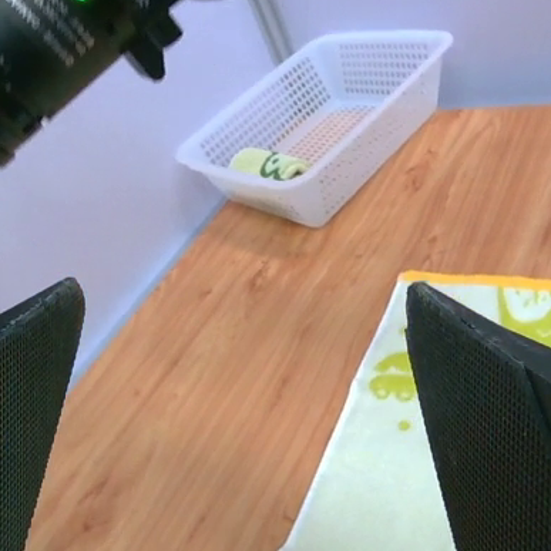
To grasp the yellow hem at (528, 286), the jaws have to slide right.
Measured along the approach axis, the fingertips are short of the lemon towel at (373, 511) by 2.7 centimeters.
To be level with the yellow hem at (528, 286), the gripper must still advance 21.1 centimeters.
The sideways correction needed to align the end effector with the lemon towel at (373, 511) is 9.7 centimeters to the right.
